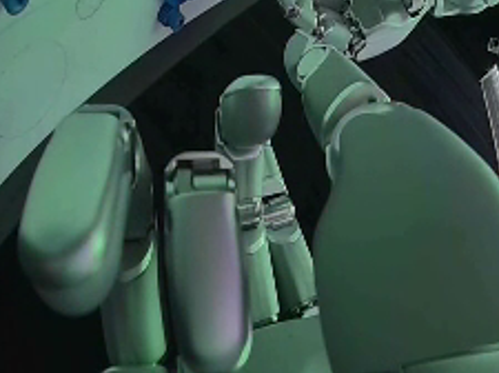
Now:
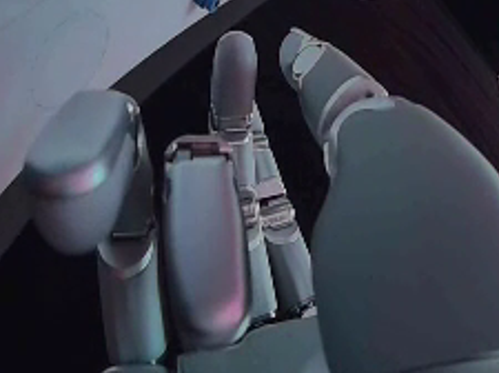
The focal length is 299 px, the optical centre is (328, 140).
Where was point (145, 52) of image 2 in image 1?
[108, 74]
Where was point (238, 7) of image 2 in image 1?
[207, 23]
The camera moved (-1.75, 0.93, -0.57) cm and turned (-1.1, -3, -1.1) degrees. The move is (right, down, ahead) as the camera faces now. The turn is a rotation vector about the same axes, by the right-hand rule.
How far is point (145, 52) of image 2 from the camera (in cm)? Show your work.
In image 1: (108, 74)
Lens distortion: too large to triangulate
Estimated depth ≈ 24.2 cm
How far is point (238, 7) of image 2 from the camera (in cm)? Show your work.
In image 1: (207, 23)
Lens distortion: too large to triangulate
Estimated depth ≈ 43.6 cm
